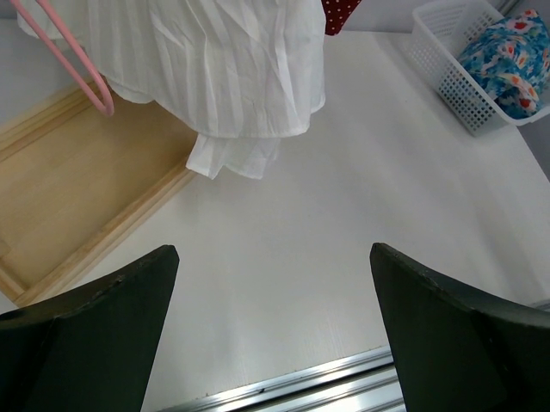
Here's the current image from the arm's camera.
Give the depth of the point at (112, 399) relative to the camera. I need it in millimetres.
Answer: 91
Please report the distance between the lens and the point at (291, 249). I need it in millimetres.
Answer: 544
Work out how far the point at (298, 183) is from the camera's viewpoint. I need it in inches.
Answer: 23.6
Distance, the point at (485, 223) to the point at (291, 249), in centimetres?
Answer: 40.1
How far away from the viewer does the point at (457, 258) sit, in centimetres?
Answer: 60.5
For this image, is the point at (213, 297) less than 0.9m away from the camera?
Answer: yes
